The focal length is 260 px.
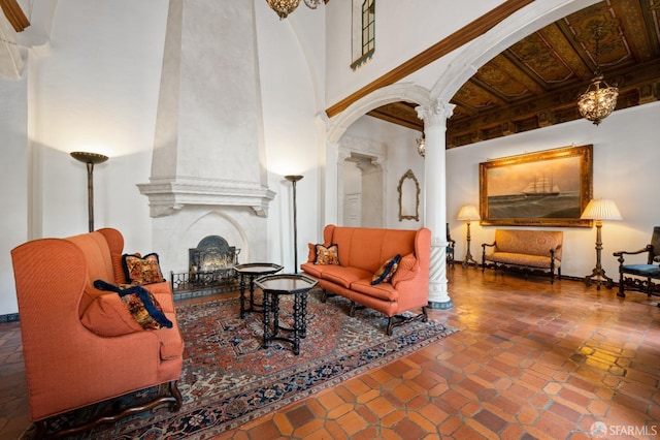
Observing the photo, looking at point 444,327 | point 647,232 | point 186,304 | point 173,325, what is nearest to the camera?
point 173,325

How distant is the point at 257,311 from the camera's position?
130 inches

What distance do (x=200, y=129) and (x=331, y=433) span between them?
4561 mm

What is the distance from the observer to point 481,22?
3070 millimetres

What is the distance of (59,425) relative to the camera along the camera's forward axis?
1.58 metres

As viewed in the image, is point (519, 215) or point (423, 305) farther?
point (519, 215)

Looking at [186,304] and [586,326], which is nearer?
[586,326]

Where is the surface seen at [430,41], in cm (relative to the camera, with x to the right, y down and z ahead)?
(141, -249, 364)

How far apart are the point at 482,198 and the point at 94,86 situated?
26.5 ft

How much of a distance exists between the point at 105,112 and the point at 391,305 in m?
5.01

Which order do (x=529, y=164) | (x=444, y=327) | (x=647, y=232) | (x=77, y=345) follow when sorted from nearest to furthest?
(x=77, y=345) → (x=444, y=327) → (x=647, y=232) → (x=529, y=164)

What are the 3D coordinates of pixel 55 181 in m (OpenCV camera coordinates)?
(-3.91, -0.55, 3.71)

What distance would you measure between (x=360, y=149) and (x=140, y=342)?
6.07 metres

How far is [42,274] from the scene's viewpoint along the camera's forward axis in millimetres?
1280

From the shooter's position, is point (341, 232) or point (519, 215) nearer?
point (341, 232)

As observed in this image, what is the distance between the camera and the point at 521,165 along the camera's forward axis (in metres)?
6.02

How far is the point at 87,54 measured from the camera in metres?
3.88

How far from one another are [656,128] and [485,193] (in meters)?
2.85

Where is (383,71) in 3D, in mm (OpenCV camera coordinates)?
(911, -2538, 4465)

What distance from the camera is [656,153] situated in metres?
4.41

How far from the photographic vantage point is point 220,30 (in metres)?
4.54

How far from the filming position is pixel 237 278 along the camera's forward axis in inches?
192

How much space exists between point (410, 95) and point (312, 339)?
3717 mm
